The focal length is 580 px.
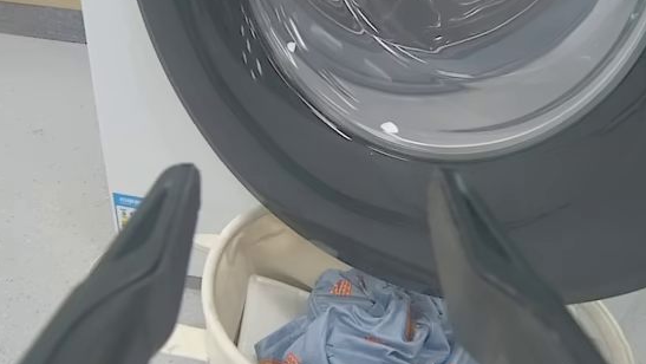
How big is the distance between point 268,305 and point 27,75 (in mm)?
885

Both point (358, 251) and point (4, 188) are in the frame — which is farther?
point (4, 188)

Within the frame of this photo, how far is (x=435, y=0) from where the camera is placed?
50.6cm

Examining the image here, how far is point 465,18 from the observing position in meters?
0.509

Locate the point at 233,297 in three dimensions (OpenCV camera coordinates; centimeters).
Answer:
(-8.4, 10.8, 56.3)

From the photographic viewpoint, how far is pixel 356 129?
1.689ft

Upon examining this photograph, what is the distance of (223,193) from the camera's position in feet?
2.116

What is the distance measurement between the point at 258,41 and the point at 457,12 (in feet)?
0.594

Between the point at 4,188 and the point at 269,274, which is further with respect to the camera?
the point at 4,188

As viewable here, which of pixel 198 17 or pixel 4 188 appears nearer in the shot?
pixel 198 17

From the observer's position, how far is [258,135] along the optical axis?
52.7 cm

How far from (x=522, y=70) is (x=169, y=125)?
0.351m

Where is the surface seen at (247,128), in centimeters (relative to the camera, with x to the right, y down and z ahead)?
(-6.8, -4.8, 52.5)

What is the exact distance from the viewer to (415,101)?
1.763 feet

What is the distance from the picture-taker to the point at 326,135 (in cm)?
51.4

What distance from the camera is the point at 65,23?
1295mm

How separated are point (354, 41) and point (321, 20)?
37 millimetres

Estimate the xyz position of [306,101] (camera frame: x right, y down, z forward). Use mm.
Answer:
(-14, -71, 513)

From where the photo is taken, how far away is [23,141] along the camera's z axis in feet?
3.319

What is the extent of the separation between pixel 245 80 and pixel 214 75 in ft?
0.090

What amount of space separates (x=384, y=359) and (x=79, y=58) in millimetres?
1072
